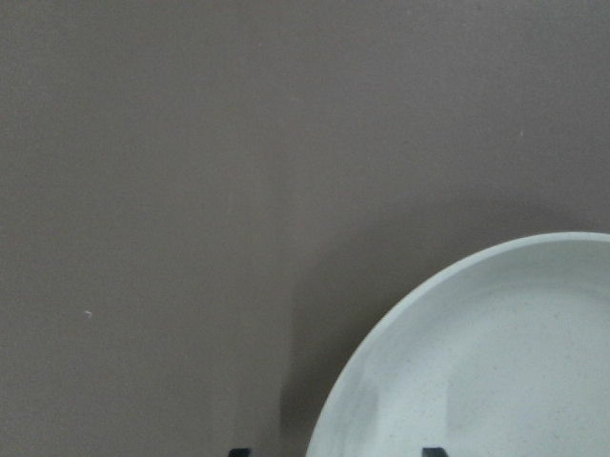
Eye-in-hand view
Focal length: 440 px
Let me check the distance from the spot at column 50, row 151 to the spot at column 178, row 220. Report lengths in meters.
0.052 m.
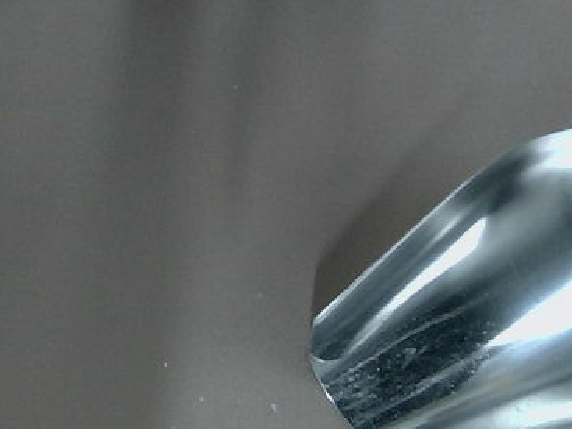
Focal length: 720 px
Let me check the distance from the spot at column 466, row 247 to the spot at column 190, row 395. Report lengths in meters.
0.116 m.
